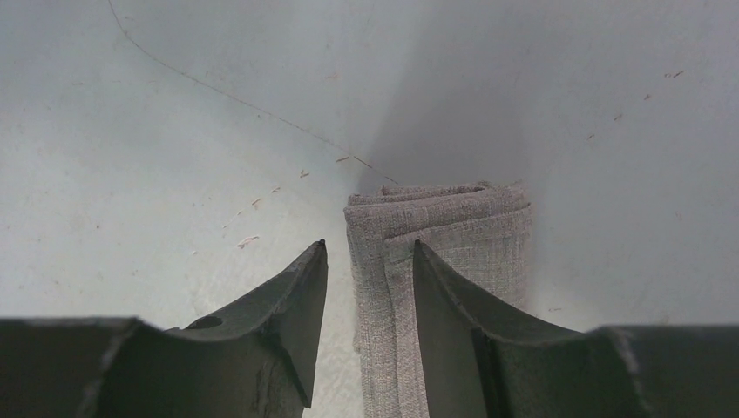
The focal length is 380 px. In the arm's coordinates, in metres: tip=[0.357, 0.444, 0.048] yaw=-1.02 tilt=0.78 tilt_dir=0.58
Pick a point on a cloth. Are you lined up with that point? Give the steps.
Cloth: at (468, 218)
Spot straight below the gripper: (369, 249)
Offset right in the image: about 0.041 m
Offset up in the image: about 0.013 m
Image right, in the arm's axes = (cos(yaw), sin(yaw)) = (cos(-1.02), sin(-1.02)) = (0.523, -0.852)
Image up, in the arm's axes = (-sin(yaw), cos(yaw)) = (0.852, 0.523)
Move = offset right * image right + offset up * image up = 0.041 * (0.523, -0.852) + 0.013 * (0.852, 0.523) = (0.033, -0.028) m
New position = tip + move = (0.357, 0.444) + (0.033, -0.028) = (0.390, 0.416) m
Length of the move = sqrt(0.033^2 + (-0.028)^2) = 0.043 m
Lined up (within 0.02 m)? 0.043 >= 0.02, so no
